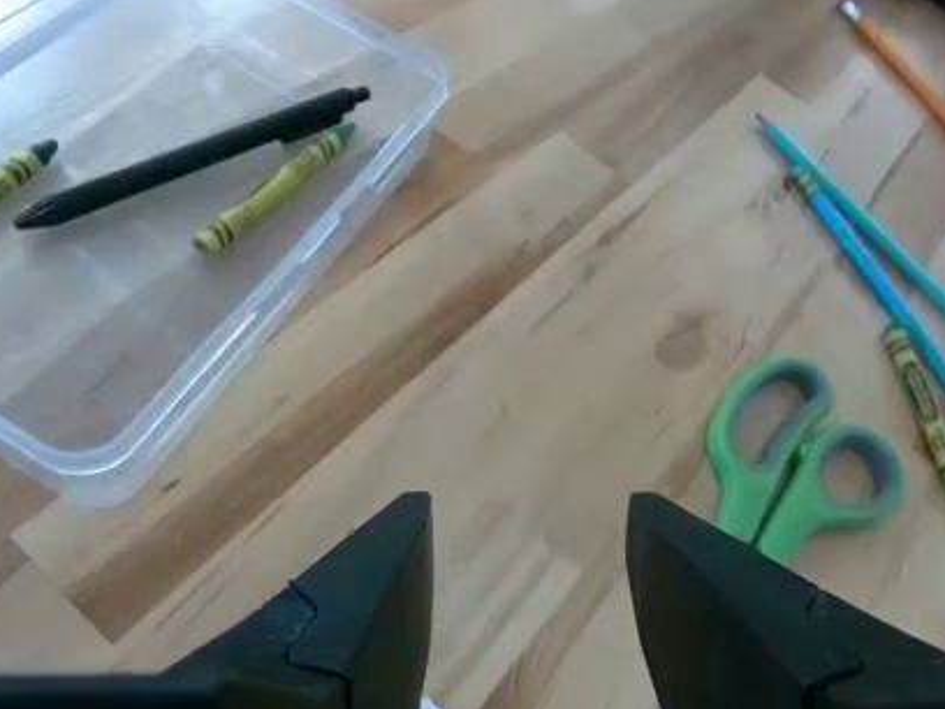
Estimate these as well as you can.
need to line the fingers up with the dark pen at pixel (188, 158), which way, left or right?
left
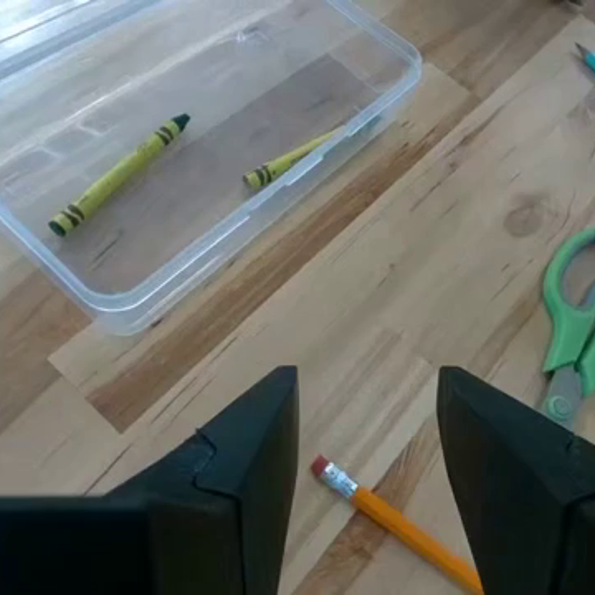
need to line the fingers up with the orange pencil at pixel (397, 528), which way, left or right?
right
